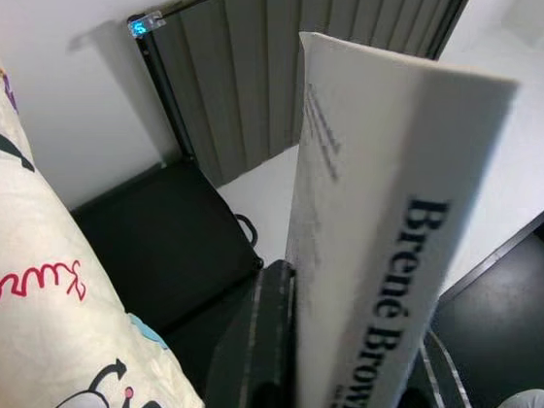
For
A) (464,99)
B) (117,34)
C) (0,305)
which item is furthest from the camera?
(117,34)

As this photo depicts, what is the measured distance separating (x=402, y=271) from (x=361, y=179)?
1.6cm

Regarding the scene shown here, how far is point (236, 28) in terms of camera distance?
107.2cm

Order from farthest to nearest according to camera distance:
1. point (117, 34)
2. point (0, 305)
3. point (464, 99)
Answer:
1. point (117, 34)
2. point (0, 305)
3. point (464, 99)

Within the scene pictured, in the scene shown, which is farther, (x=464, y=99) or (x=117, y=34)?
(x=117, y=34)

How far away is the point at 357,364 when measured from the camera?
0.066m

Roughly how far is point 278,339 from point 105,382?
1.254 ft

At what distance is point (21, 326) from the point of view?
0.365 m

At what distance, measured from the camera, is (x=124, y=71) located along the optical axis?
99.4cm

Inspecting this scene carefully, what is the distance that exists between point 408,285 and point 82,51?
1007mm

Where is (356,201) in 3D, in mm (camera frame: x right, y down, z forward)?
(14, 0, 65)

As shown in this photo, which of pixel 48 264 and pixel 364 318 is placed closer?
pixel 364 318

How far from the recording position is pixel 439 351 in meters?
0.077

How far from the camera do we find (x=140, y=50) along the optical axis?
95.9 cm

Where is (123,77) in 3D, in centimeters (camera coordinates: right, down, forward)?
(-37.5, -32.2, 100.5)

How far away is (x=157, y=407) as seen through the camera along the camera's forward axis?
0.434 metres

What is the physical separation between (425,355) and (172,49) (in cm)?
106.2

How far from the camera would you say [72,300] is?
1.311 ft

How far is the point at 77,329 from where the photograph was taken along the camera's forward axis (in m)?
0.386

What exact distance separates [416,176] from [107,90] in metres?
1.086

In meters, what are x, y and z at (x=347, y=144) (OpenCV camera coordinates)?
(0.013, -0.011, 0.070)

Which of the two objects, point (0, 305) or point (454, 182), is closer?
point (454, 182)

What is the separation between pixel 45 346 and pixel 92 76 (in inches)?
29.95
